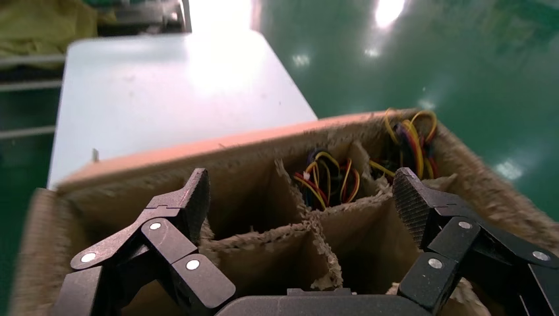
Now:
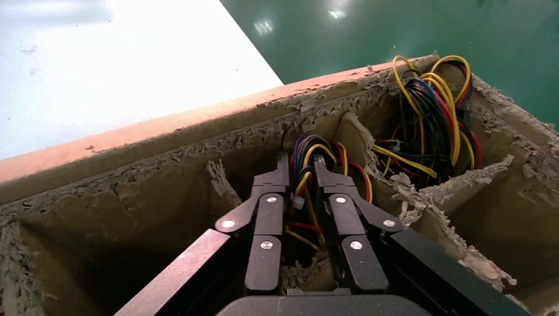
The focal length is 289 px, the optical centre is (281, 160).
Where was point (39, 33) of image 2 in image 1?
[136, 67]
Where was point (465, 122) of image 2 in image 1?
[430, 153]
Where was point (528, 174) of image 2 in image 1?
[466, 187]
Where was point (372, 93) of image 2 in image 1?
[372, 129]
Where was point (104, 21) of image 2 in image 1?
[182, 59]
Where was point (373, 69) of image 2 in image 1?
[374, 115]
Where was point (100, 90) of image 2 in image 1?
[177, 111]
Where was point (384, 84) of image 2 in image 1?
[380, 125]
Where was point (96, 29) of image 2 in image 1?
[176, 65]
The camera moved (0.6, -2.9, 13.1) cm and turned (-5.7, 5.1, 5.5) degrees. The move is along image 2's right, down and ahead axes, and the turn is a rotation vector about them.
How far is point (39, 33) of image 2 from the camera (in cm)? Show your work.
Match in image 1: (136, 67)
Lens distortion: small
Without the rotation = (136, 67) rotated by (5.7, -5.1, -5.5) degrees = (85, 45)
Disparity in x = 85 - 39 = 46 px
Pixels from centre = 85 - 281 = -196 px
Depth = (focal length · move right - pixels from centre · move ahead) / disparity = (289 · 0.6 - (-196) · 13.1) / 46 = (173.4 - (-2567.6)) / 46 = 2741 / 46 = 59.6 cm
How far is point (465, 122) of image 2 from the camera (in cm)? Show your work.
Match in image 1: (430, 153)
Lens distortion: small
Without the rotation = (430, 153) rotated by (5.7, -5.1, -5.5) degrees = (397, 112)
Disparity in x = 397 - 465 = -68 px
Pixels from centre = 397 - 281 = 116 px
Depth = (focal length · move right - pixels from centre · move ahead) / disparity = (289 · 0.6 - 116 · 13.1) / (-68) = (173.4 - 1519.6) / (-68) = -1346.2 / (-68) = 19.8 cm
